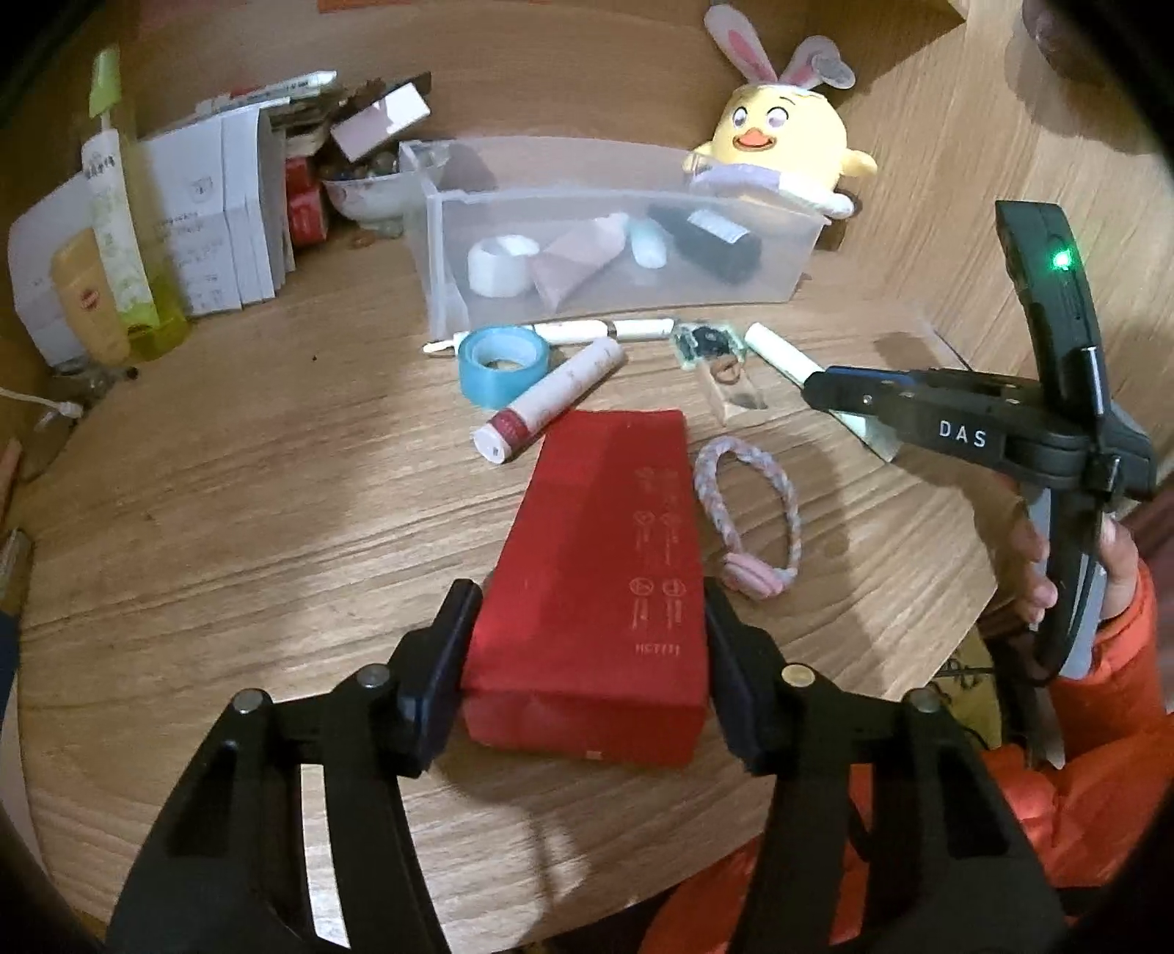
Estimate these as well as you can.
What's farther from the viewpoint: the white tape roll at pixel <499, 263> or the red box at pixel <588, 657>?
white tape roll

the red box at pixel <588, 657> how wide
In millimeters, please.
52

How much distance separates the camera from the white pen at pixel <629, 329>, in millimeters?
222

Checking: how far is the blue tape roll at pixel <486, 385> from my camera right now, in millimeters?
175

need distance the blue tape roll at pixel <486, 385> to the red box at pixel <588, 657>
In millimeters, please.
120

